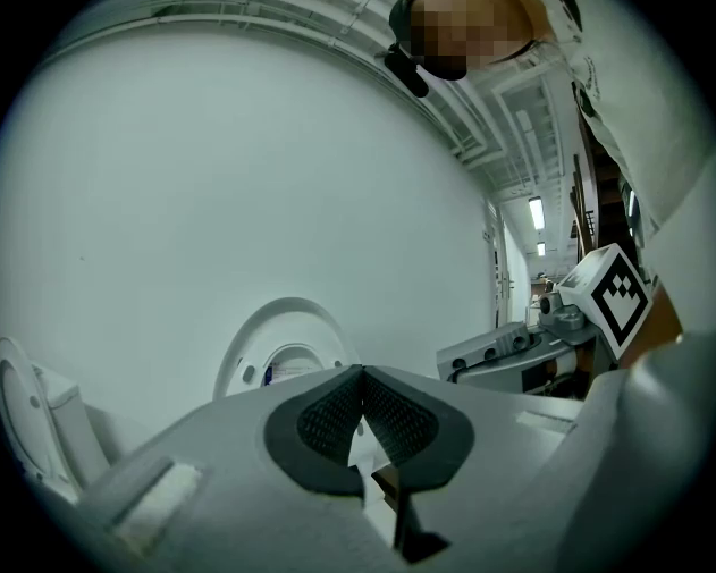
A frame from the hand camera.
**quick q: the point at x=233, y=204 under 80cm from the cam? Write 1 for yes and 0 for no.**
1

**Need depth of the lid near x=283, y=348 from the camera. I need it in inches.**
About 15.1in

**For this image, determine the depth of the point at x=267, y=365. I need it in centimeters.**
About 34.6cm

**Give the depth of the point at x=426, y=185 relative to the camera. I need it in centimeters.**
About 93.7cm

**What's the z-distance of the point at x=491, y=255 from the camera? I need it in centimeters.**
About 163.5cm

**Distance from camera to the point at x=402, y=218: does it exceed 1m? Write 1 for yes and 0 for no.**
0

